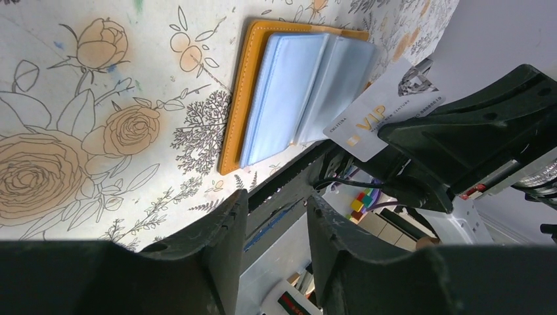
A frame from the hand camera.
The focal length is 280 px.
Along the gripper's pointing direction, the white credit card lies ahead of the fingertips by 3.7 in.
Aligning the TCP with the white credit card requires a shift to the right.
